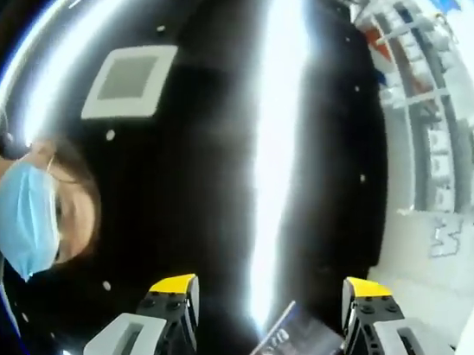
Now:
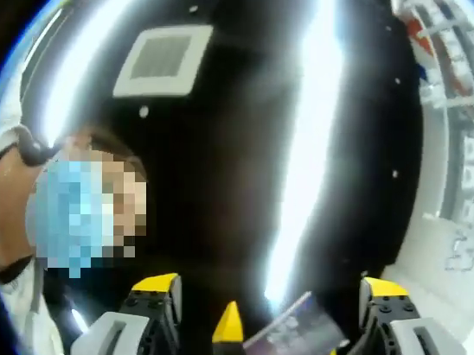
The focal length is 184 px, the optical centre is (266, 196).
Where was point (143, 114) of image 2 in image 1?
[109, 137]
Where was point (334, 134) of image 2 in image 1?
[298, 145]
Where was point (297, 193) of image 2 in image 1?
[268, 207]
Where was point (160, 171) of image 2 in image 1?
[129, 195]
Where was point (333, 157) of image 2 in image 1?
[300, 168]
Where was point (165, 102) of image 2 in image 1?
[131, 123]
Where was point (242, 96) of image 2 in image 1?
[206, 114]
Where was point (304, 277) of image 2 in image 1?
[287, 288]
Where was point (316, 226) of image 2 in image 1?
[290, 239]
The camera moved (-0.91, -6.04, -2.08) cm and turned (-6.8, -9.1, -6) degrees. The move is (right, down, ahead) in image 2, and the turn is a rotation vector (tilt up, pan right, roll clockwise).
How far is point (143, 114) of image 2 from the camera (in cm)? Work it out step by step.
Same point in image 1: (109, 137)
Lens distortion: too large to triangulate
Estimated depth ≈ 135.8 cm
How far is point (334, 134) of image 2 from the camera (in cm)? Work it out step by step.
Same point in image 1: (298, 145)
Lens distortion: too large to triangulate
Estimated depth ≈ 197.1 cm
